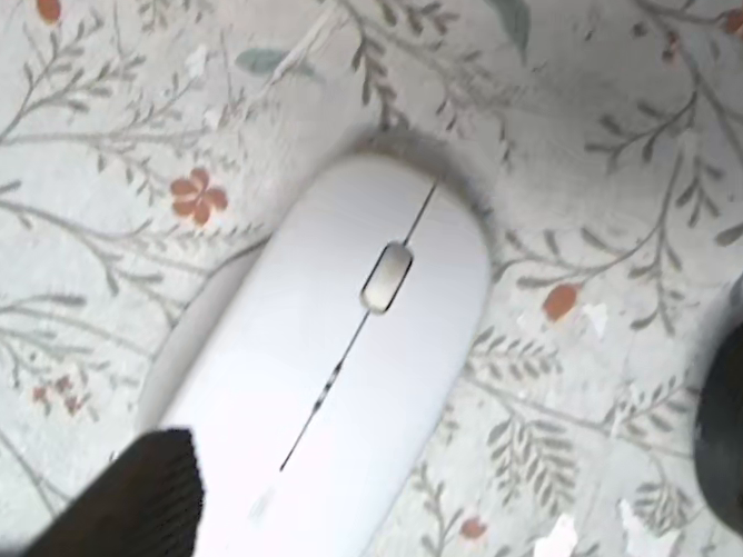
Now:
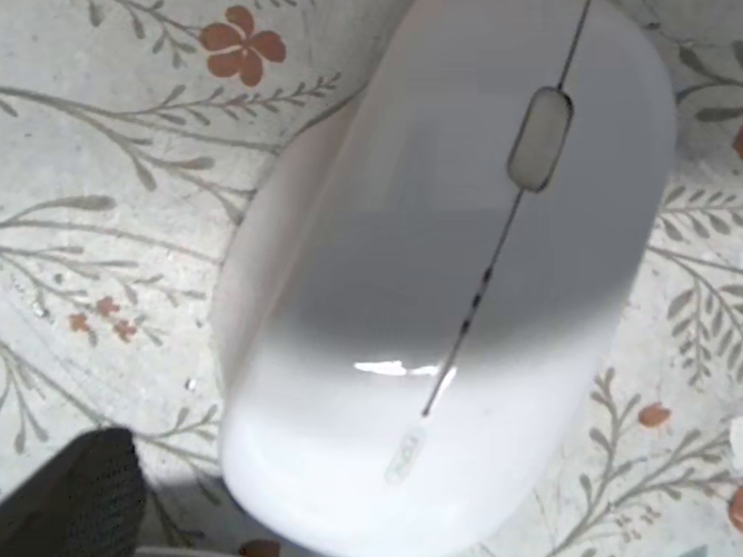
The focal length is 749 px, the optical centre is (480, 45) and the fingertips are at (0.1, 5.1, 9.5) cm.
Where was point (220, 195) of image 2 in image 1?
[164, 304]
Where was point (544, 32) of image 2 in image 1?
[401, 204]
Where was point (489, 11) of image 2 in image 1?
[366, 187]
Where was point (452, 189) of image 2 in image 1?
[320, 305]
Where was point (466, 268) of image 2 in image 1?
[323, 363]
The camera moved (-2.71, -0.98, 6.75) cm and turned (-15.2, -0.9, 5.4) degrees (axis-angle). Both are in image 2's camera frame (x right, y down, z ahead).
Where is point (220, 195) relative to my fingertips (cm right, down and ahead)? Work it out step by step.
In image 1: (164, 304)
Lens distortion: small, but non-square pixels can throw off triangulation
Depth ≈ 14.6 cm
Right of the camera ≈ -5.1 cm
Down from the camera ≈ 2.7 cm
From the fingertips = (right, down, depth) - fingertips = (-5.1, 2.7, 14.6) - (0.1, 5.1, 9.5) = (-5.2, -2.4, 5.1) cm
Is that point where the fingertips would close? no
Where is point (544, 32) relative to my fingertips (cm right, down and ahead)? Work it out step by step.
In image 1: (401, 204)
Lens distortion: small
Corrected for the turn = (401, 204) rotated by (15.2, 0.9, -5.4) degrees = (420, 9)
Shift in x = 420 - 544 = -124 px
Pixels from centre = 420 - 480 = -60 px
Depth = (focal length × move right - pixels from centre × move ahead) / shift = (749 × (-2.71) - (-60) × 6.75) / (-124) = (-2029.79 - (-405)) / (-124) = -1624.79 / (-124) = 13.1 cm
Right of the camera = (x - centre x) × depth / focal length = (544 - 480) × 13.1 / 749 = 1.1 cm
Down from the camera = (y - centre y) × depth / focal length = (32 - 45) × 13.1 / 749 = -0.2 cm
From the fingertips = (right, down, depth) - fingertips = (1.1, -0.2, 13.1) - (0.1, 5.1, 9.5) = (1.0, -5.3, 3.6) cm
Is that point where the fingertips would close? no
